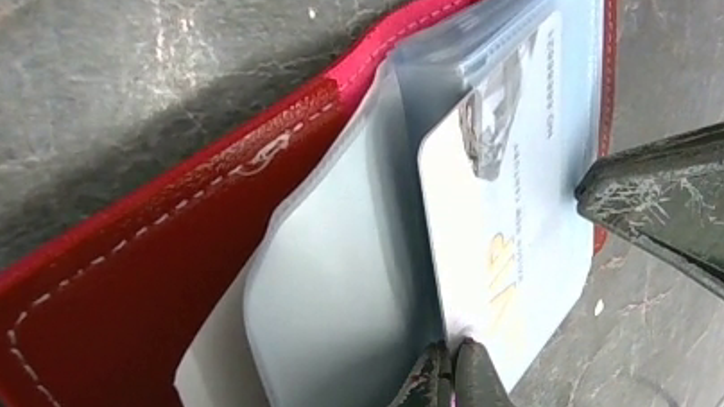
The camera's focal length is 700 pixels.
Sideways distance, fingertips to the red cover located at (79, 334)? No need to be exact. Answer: left 4 cm
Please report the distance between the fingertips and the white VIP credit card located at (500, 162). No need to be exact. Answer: 4 cm
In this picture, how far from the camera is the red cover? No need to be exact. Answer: 8 cm
